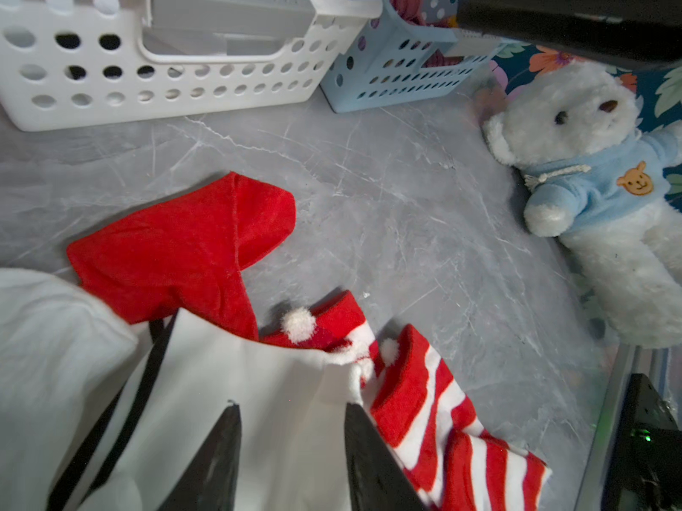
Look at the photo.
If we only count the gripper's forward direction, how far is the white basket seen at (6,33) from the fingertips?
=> Around 64 mm
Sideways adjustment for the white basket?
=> Left: 105 mm
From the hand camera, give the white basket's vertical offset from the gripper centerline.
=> Up: 109 mm
